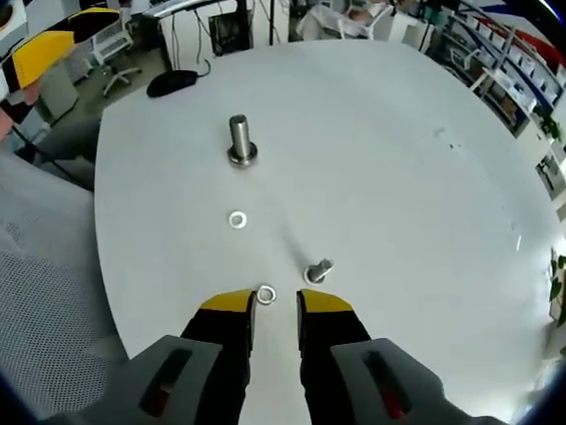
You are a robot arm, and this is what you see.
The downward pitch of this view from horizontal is 64°.
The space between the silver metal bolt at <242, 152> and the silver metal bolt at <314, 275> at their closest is 13.1 cm.
